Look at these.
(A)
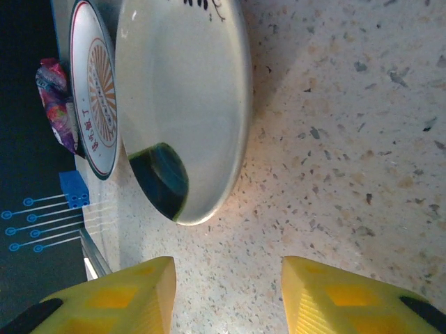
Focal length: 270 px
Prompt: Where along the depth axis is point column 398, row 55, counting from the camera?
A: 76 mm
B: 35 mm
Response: A: 76 mm

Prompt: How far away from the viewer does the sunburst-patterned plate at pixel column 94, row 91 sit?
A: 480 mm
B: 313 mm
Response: B: 313 mm

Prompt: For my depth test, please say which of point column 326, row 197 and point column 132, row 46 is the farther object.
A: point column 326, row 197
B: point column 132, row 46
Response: B: point column 132, row 46

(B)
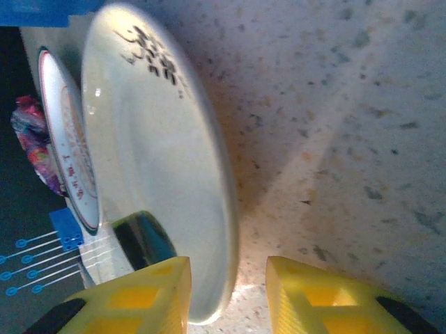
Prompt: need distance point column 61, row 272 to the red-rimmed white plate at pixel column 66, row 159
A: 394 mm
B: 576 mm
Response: A: 394 mm

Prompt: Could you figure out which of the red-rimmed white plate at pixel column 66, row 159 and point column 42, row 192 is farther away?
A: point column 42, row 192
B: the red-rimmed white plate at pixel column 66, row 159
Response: A: point column 42, row 192

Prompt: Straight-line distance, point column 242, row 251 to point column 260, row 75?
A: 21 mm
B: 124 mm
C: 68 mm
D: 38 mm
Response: C: 68 mm

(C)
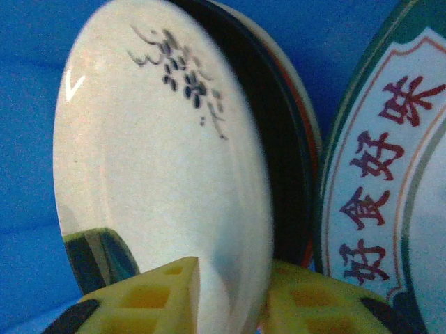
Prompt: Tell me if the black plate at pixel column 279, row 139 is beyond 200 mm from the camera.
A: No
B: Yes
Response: A: No

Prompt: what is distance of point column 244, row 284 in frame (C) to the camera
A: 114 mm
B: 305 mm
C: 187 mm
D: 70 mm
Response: D: 70 mm

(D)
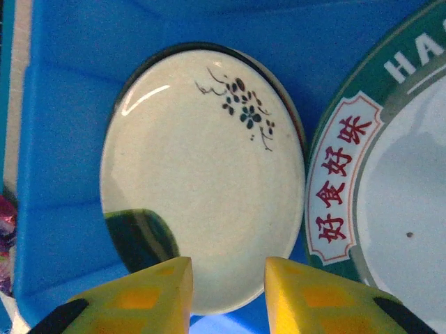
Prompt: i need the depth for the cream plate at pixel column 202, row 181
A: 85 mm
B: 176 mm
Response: B: 176 mm

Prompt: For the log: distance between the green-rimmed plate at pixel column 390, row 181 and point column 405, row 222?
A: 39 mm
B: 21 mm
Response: B: 21 mm

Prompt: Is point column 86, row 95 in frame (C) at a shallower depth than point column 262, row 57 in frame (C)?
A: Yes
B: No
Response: B: No

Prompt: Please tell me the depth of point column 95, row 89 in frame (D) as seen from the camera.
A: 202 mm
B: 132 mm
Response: A: 202 mm

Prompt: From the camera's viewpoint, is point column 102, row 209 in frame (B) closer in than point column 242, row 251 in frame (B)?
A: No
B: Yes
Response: A: No

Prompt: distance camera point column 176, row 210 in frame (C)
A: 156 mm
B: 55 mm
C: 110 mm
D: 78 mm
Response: C: 110 mm

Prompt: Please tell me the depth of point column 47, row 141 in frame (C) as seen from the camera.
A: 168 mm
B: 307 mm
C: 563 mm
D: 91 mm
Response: A: 168 mm

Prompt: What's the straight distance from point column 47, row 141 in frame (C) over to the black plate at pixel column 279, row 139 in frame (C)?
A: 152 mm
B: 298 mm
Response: A: 152 mm

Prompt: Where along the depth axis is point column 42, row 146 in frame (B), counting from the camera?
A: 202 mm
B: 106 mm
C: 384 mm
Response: C: 384 mm

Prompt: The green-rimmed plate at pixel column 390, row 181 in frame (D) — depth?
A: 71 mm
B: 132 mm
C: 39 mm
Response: B: 132 mm

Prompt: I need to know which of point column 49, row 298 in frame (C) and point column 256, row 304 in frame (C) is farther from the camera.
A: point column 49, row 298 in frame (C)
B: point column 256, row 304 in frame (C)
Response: A: point column 49, row 298 in frame (C)

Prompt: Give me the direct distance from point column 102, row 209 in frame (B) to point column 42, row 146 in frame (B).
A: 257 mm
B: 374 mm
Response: A: 257 mm

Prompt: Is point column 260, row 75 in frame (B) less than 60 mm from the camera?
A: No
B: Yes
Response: A: No

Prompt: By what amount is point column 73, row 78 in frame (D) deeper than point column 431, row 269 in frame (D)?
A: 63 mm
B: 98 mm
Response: A: 63 mm

